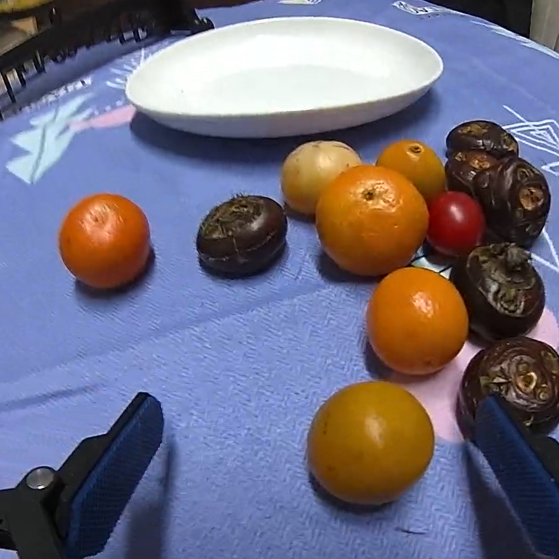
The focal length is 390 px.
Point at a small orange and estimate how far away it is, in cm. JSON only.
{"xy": [416, 314], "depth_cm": 12.0}
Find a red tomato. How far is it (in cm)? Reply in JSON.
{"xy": [455, 214], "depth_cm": 15.9}
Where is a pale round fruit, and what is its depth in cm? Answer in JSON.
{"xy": [310, 165], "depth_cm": 17.5}
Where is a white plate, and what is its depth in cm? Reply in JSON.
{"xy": [272, 77], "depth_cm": 30.1}
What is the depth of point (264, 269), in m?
0.17
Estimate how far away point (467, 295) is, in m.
0.14
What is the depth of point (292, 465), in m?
0.12
